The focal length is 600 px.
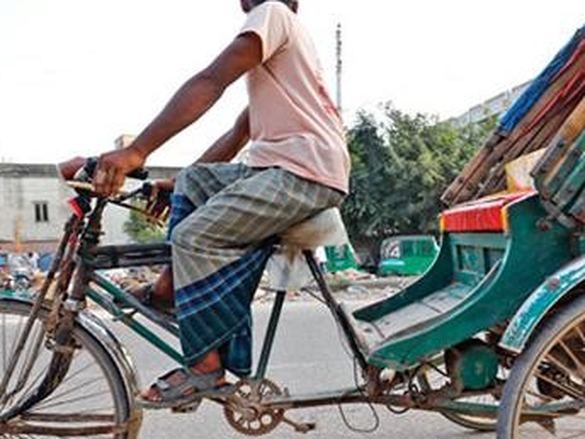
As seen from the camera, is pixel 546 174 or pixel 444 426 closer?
pixel 546 174

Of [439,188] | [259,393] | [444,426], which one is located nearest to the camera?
[259,393]

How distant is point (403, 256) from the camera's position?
1217cm

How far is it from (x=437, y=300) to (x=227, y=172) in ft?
3.27

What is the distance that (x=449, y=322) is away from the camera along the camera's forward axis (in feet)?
6.11

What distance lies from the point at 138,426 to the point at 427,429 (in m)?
1.44

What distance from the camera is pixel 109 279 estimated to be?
7.11 ft

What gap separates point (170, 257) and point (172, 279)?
0.36 feet

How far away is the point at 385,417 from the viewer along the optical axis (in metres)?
3.08

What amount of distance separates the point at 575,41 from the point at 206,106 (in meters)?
1.42

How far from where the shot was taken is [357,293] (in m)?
8.91

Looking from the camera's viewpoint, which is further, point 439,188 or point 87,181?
point 439,188

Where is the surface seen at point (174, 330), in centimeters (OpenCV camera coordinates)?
(-39, 38, 210)

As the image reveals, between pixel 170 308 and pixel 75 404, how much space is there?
1540 mm

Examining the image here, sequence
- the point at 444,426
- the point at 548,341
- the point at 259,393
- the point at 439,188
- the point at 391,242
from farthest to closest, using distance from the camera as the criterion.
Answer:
the point at 439,188 → the point at 391,242 → the point at 444,426 → the point at 259,393 → the point at 548,341

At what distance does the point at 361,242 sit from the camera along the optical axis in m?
17.0

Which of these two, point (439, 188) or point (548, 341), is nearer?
point (548, 341)

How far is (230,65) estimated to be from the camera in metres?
1.87

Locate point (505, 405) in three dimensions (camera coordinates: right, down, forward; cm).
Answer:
(62, 55, 167)

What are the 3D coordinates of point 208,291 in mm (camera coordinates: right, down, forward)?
(-263, 232, 1964)

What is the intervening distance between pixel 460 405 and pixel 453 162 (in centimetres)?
1520

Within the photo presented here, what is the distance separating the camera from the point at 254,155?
2062 mm

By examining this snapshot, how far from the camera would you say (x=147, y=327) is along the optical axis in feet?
7.11
